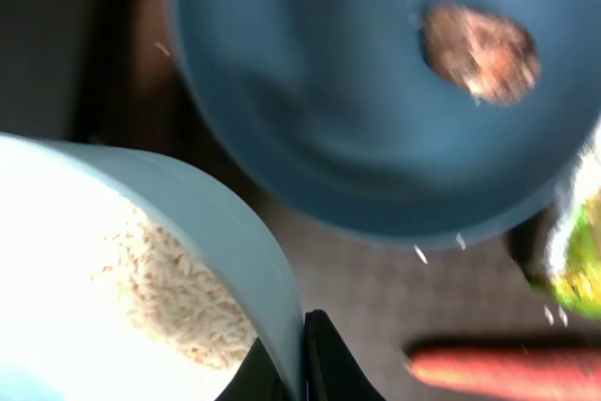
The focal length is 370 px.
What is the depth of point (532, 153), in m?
0.18
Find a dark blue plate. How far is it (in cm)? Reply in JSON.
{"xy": [414, 165], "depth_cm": 19.6}
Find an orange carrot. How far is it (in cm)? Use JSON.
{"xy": [546, 374], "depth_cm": 19.5}
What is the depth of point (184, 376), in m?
0.10
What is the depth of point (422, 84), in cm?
19.9
